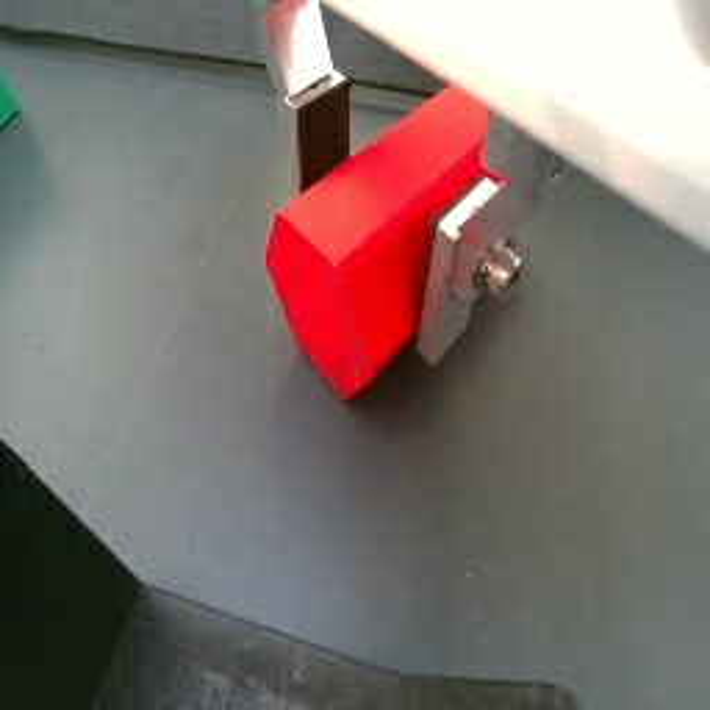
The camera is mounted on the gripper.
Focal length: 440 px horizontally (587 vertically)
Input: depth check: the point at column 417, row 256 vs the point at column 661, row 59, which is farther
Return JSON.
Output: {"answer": "point at column 417, row 256"}
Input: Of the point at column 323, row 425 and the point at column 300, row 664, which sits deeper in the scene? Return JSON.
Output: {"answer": "point at column 323, row 425"}
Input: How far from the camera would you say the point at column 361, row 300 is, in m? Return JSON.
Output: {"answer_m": 0.121}
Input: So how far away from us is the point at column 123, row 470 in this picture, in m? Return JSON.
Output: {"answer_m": 0.138}
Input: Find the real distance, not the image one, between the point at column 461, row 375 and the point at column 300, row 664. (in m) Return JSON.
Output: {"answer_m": 0.087}
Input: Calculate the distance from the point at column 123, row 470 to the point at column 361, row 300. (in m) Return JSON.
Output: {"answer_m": 0.086}
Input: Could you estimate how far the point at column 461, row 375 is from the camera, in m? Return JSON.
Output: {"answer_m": 0.153}
